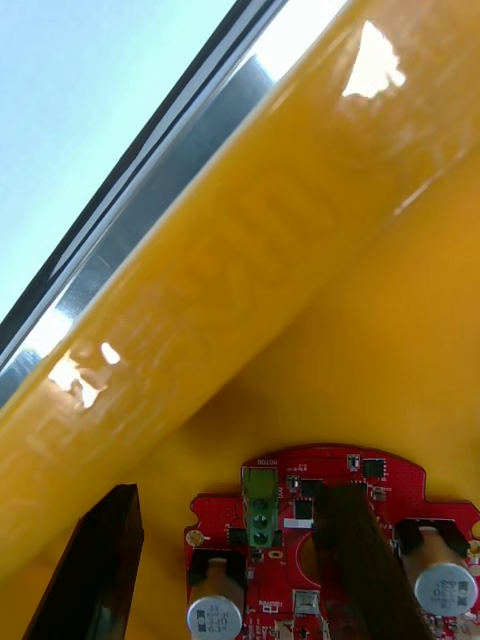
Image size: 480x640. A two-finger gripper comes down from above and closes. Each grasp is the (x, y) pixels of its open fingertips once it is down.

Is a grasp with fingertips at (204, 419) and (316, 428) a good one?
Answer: No

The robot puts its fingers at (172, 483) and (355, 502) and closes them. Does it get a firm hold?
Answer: Yes

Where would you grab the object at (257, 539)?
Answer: [[209, 490], [315, 495]]

